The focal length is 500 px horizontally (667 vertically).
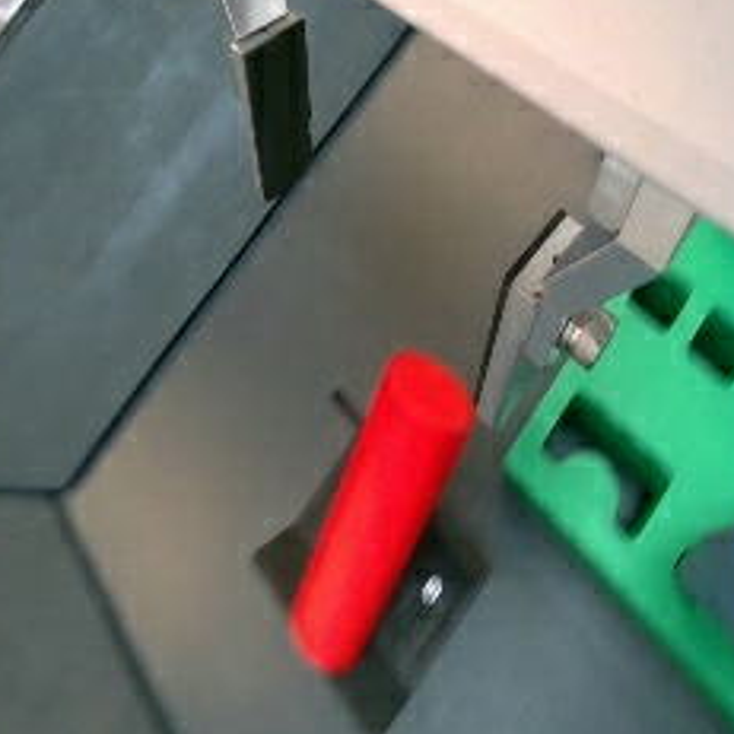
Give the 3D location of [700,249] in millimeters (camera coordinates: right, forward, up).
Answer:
(203, 303, 54)

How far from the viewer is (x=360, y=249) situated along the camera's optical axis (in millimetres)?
416

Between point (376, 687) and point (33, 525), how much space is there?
1.007ft

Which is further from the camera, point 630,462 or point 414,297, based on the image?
point 414,297

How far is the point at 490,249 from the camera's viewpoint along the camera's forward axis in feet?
1.276

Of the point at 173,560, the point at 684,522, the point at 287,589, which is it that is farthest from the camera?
the point at 173,560

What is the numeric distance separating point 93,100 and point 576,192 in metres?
0.383

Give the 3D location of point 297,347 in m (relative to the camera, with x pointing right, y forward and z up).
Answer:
(-0.058, 0.408, 0.012)

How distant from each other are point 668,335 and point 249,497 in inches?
11.85

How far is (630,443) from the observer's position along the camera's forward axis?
29.4 cm

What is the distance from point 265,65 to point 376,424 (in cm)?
15.0

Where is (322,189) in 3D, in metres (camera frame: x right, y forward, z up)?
(-0.040, 0.438, 0.118)

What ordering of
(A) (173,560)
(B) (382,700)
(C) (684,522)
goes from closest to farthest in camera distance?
(C) (684,522), (B) (382,700), (A) (173,560)

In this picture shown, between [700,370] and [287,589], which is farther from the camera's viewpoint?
[287,589]

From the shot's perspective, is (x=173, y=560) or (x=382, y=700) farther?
(x=173, y=560)

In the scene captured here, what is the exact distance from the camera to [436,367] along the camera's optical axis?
273 mm

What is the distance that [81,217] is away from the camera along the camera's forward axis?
0.396m

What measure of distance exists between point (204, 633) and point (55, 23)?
367 millimetres

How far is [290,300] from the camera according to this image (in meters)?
0.420

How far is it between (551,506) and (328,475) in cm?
15.8

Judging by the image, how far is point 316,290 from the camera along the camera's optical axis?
1.366 ft

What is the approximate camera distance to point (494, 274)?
38.3 centimetres

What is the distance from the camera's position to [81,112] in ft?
1.260
